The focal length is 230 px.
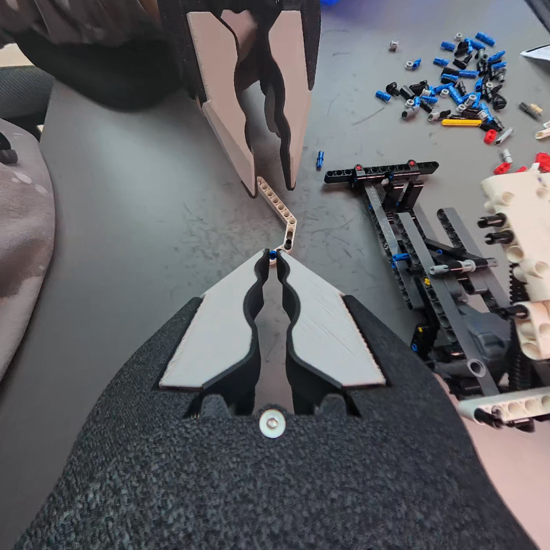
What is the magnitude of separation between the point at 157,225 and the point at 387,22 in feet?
1.220

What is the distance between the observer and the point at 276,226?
0.194 meters

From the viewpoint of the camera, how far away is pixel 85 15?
19.5cm

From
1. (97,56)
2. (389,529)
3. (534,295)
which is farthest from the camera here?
(97,56)

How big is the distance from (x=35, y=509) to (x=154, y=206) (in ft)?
0.674

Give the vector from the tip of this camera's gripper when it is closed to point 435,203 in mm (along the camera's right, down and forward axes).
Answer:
(144, -50, 54)

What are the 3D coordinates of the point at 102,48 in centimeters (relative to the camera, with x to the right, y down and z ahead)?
(-16.6, -21.8, 22.2)

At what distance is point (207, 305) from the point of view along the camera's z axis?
0.299 feet

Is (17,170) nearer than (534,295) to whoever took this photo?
No

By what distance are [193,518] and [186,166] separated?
229 mm

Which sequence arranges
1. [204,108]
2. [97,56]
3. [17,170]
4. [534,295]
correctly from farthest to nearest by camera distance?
[97,56], [17,170], [204,108], [534,295]

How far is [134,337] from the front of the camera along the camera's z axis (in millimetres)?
163

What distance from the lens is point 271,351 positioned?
0.164m

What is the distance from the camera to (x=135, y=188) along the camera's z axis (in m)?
0.200

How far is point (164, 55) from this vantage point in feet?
0.749

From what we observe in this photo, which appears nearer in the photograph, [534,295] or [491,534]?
[491,534]

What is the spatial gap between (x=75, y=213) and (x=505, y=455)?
357mm

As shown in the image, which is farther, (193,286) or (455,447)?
(193,286)

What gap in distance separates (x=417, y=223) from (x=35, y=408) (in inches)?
11.75

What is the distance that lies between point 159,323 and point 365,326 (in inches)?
5.66

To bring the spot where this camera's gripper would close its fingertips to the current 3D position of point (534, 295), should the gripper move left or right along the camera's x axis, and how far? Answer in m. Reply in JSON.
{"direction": "right", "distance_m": 0.105}

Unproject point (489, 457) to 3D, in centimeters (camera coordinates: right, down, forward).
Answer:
(13.8, 11.8, 14.9)

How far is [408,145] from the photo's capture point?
22.7 centimetres

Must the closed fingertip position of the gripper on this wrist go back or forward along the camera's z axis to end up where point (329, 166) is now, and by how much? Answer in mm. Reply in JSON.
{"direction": "forward", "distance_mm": 63}

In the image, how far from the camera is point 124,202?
0.195 metres

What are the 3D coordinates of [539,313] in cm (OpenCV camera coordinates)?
(10.8, 1.6, 9.4)

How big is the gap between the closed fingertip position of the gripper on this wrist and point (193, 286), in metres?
0.070
